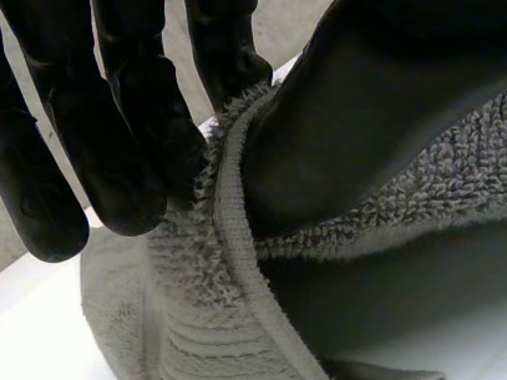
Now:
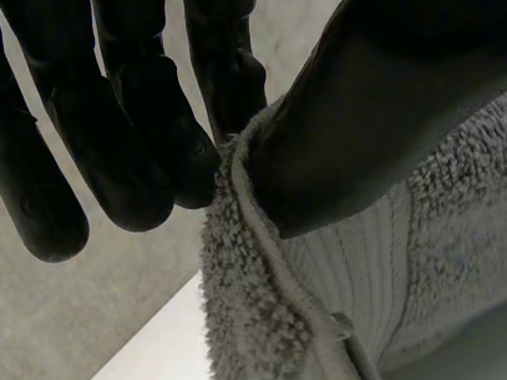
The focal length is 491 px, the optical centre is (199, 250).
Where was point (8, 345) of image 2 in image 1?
out of view
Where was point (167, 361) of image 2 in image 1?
[45, 279]
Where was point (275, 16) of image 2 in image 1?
out of view
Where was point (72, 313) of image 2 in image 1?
out of view
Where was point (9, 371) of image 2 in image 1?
out of view
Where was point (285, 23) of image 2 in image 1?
out of view
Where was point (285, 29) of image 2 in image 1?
out of view
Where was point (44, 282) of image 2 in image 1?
out of view
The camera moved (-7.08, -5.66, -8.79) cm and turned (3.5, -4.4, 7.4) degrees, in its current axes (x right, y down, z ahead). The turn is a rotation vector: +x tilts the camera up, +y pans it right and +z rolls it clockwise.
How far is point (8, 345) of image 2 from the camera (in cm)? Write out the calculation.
Match in image 1: out of view, so can't triangulate
Depth by eye ~ 65.8 cm
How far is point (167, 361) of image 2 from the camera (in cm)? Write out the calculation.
Match in image 1: (45, 279)
Lens distortion: small
Without the rotation = (45, 279) rotated by (-3.5, 4.4, -7.4) degrees = (91, 325)
Parallax in x = 91 - 167 = -76 px
Pixels from centre = 91 - 199 = -108 px
Depth = (focal length * move right - pixels from centre * move ahead) / parallax = (491 * (-7.08) - (-108) * (-8.79)) / (-76) = (-3476.28 - 949.32) / (-76) = -4425.6 / (-76) = 58.2 cm
